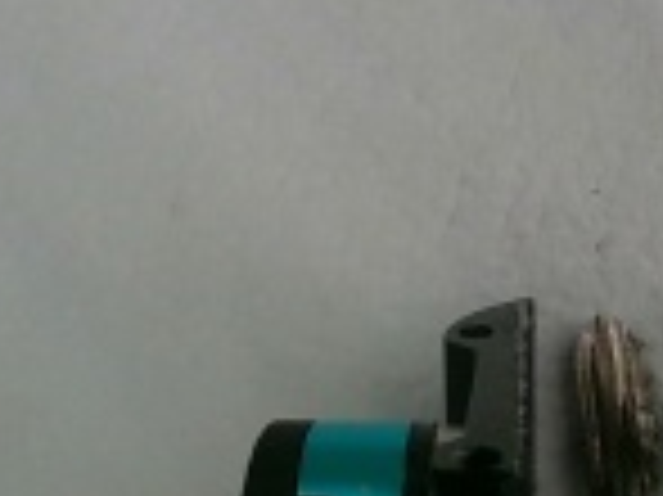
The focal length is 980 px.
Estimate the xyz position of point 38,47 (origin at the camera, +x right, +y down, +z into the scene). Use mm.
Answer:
(-33, -23, 127)

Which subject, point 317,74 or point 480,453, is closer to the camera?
point 480,453

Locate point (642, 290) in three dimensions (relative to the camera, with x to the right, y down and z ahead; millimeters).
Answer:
(36, 5, 109)

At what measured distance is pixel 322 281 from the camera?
0.115 meters

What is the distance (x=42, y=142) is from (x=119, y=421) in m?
0.034

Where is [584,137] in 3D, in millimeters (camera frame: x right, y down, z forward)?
(30, -13, 114)

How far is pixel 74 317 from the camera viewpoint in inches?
4.69

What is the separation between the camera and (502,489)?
6.8cm

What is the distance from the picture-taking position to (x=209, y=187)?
4.72 inches

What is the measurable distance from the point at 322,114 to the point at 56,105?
0.031m

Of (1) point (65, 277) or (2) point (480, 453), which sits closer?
(2) point (480, 453)

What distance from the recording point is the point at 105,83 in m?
0.124

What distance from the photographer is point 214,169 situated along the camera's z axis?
0.394 ft

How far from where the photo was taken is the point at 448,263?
11.3cm

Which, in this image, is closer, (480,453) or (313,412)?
(480,453)

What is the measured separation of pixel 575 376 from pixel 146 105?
5.9cm

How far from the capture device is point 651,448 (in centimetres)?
10.2

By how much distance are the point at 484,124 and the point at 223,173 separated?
3.1cm

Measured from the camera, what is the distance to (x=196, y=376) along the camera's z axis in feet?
0.379
